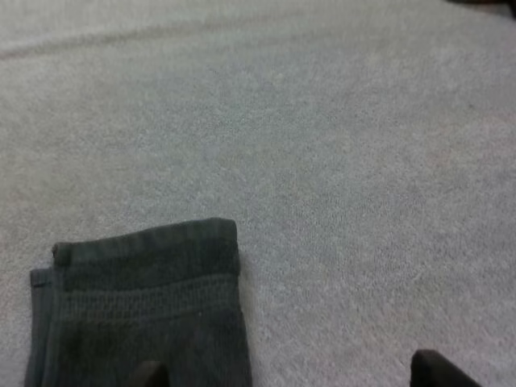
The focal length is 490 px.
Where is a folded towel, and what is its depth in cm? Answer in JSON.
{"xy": [146, 305], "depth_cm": 28.3}
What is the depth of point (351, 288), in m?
0.308
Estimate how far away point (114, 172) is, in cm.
32.7
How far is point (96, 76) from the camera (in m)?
0.355
